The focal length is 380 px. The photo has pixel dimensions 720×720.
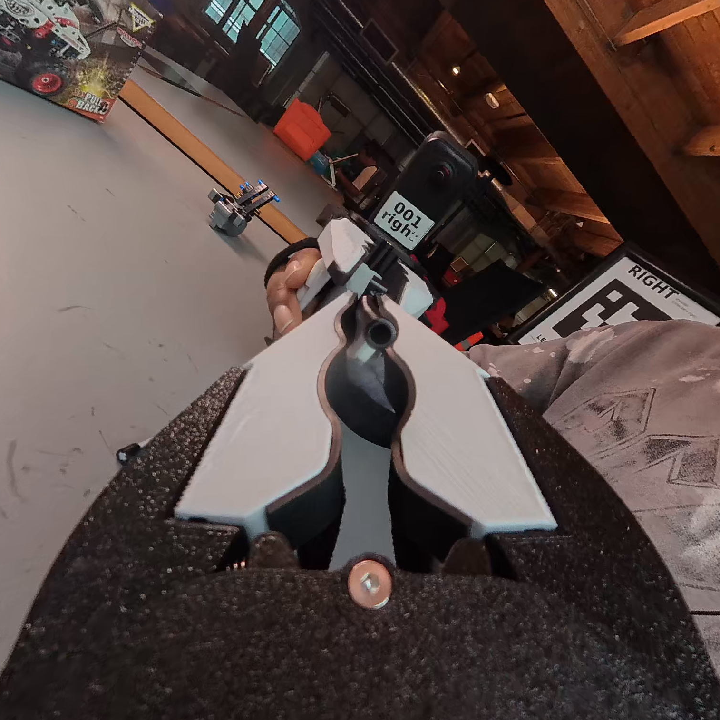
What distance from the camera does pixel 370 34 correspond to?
15.312 feet

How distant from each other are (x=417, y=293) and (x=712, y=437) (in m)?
0.217

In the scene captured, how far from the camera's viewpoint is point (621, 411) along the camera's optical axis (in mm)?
301

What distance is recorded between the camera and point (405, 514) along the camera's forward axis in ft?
0.247

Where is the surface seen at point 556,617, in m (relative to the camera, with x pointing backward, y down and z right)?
(-0.050, 0.032, 0.025)

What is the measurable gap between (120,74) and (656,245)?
505.9cm

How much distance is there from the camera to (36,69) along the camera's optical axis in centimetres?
36.3

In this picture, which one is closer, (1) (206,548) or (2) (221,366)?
(1) (206,548)

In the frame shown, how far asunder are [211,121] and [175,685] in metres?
1.000

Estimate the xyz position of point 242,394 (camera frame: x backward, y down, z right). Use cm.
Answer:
(-9.0, 0.8, -2.7)

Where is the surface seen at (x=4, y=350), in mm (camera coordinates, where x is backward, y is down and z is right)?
(-184, -5, -168)

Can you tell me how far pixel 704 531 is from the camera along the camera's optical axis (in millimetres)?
209

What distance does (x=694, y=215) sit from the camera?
3.593m

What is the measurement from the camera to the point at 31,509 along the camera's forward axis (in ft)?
0.495

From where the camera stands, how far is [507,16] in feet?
10.438

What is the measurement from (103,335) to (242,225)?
313 millimetres

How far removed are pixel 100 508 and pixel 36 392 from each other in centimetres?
15.7

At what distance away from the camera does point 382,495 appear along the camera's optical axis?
332 millimetres

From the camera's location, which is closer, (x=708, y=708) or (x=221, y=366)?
(x=708, y=708)

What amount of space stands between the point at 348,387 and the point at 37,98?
0.435m
